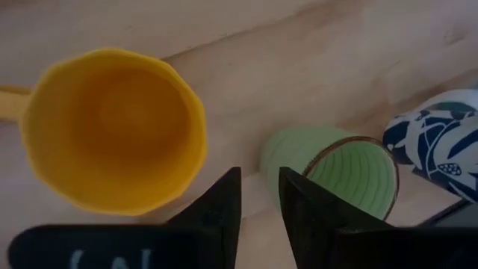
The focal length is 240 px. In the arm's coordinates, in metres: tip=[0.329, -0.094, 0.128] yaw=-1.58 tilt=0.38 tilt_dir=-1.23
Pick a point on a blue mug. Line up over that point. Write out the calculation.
Blue mug: at (430, 134)
Going straight down, the gripper lands at: (203, 128)
Error right in the image ~ 0.213 m
Error up in the image ~ -0.009 m
Image right, in the arm's axes = (cos(yaw), sin(yaw)) = (cos(-1.58), sin(-1.58)) = (-0.009, -1.000)
Image up, in the arm's axes = (-sin(yaw), cos(yaw)) = (1.000, -0.009)
Move = error right * image right + error up * image up = 0.213 * (-0.009, -1.000) + (-0.009) * (1.000, -0.009) = (-0.011, -0.213) m
Target = tip + move = (0.329, -0.094) + (-0.011, -0.213) = (0.318, -0.307) m
Length of the move = sqrt((-0.011)**2 + (-0.213)**2) = 0.213 m
Lined up already (within 0.02 m)? 0.213 >= 0.02, so no
